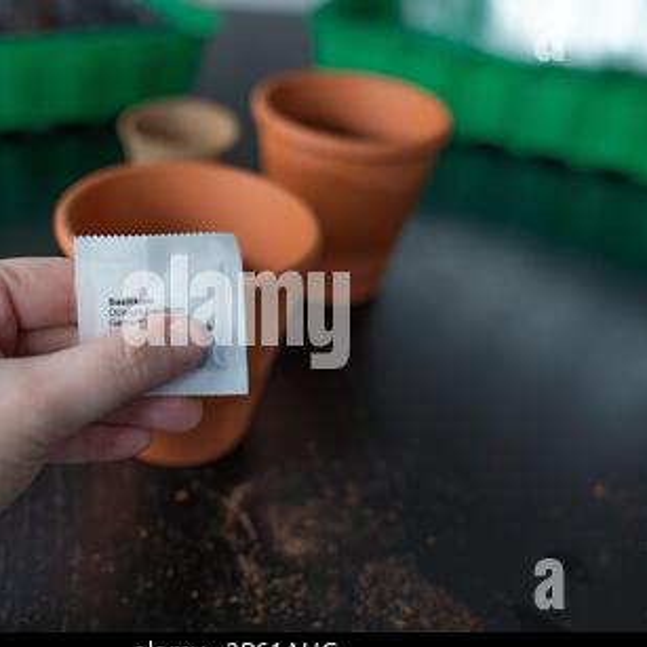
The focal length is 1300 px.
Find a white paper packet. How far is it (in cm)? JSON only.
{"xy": [169, 289], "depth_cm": 43.7}
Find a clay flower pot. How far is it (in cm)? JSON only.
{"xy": [199, 211], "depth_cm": 54.5}
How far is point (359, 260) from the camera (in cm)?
61.9
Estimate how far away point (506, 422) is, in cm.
56.9
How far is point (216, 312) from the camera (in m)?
0.442
